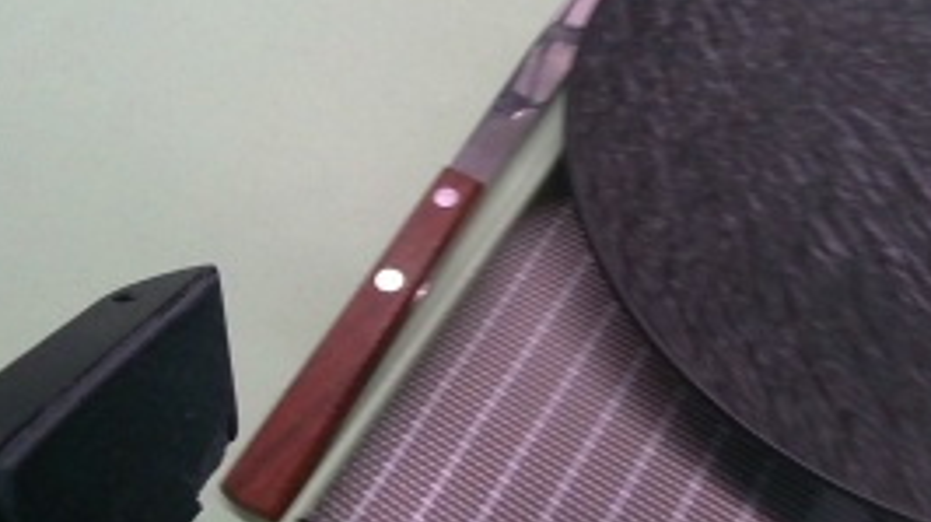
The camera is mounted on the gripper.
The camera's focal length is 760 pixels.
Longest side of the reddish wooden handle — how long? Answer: approx. 101 mm
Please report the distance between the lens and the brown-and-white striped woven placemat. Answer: approx. 178 mm
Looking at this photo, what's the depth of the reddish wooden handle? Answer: approx. 179 mm
